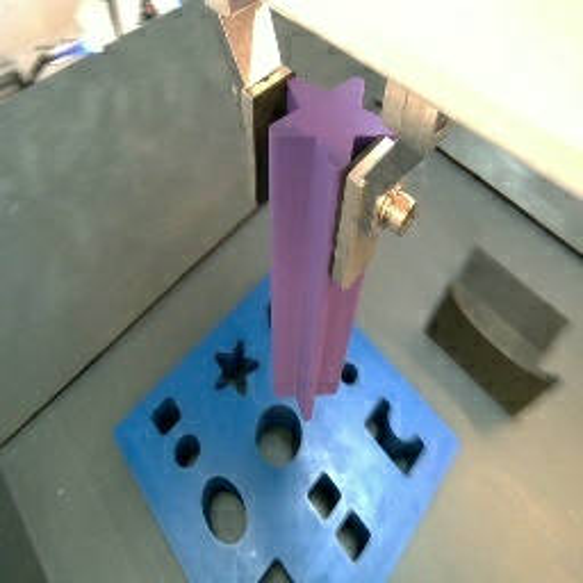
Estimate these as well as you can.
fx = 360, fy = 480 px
**Question:** The spot at (x=315, y=417) is it farther from camera than the spot at (x=360, y=215)? True or false?
**Answer:** True

**Question:** Would you say the spot at (x=19, y=406) sits under 56 cm away from the camera? True or false?
**Answer:** True

**Question:** is the spot at (x=518, y=342) nearer to camera compared to the spot at (x=481, y=196)
True or false?
**Answer:** True

